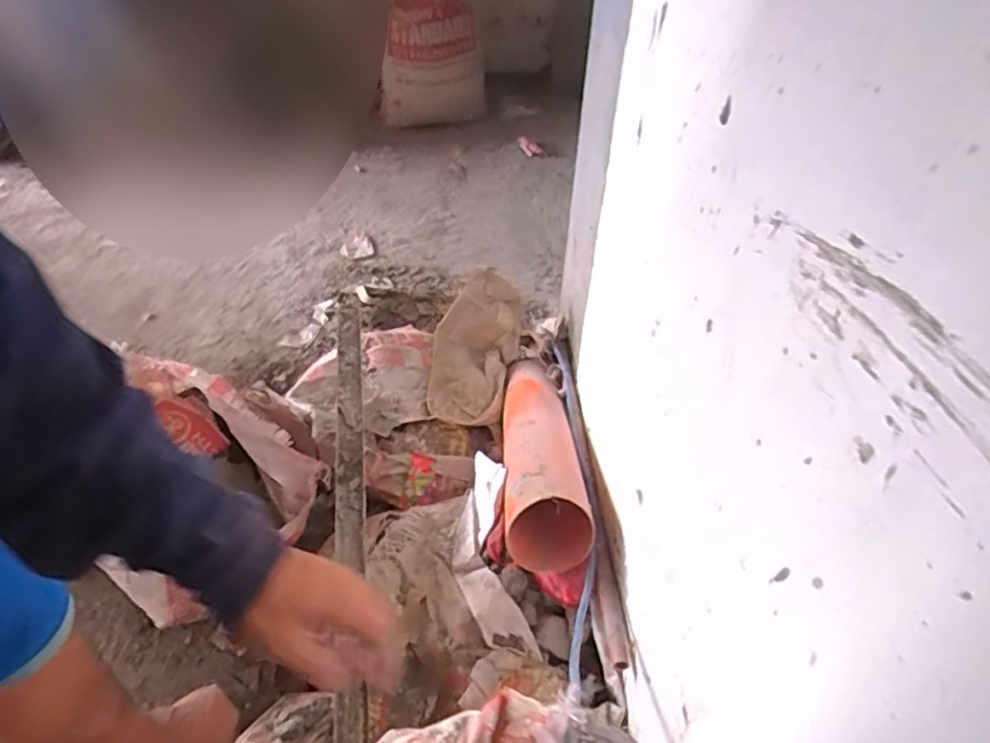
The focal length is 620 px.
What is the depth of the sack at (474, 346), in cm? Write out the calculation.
Edge pixels: (488, 267), (464, 426)
True size ≈ 29.4 cm
Size in the image = √((488 − 464)² + (426 − 267)²) = 161 px
Depth = focal length × true size ÷ size in the image = 620 × 29.4 ÷ 161 = 113.2 cm
